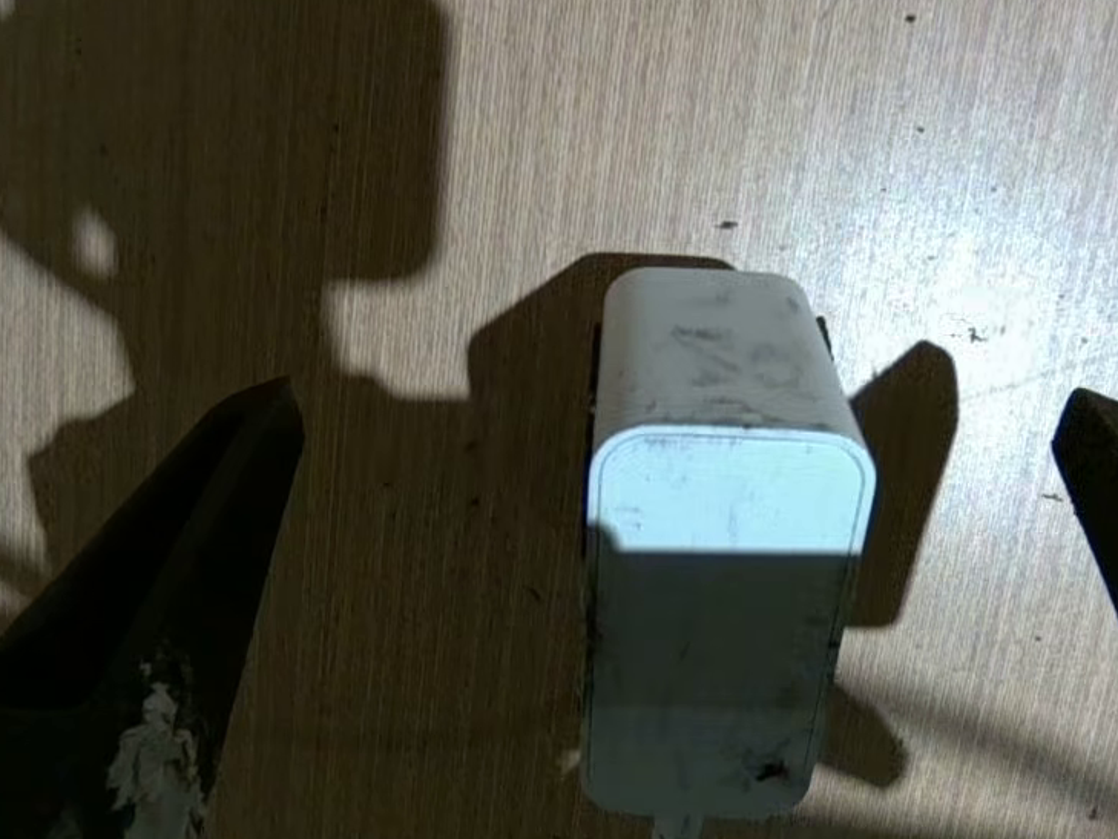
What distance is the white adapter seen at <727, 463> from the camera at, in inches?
3.8 in.
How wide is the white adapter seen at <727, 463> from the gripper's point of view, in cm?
2.7 cm.
